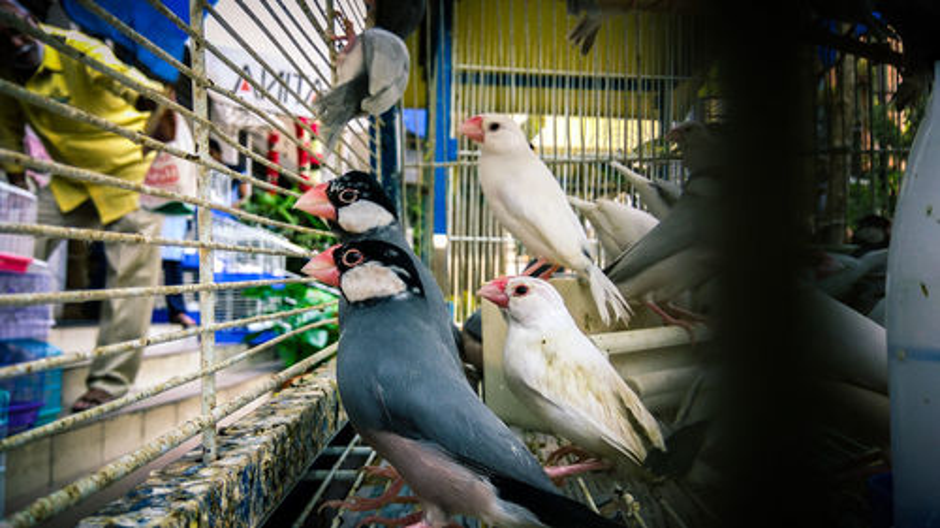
depth to the white java sparrow at pixel (536, 205):
28.6cm
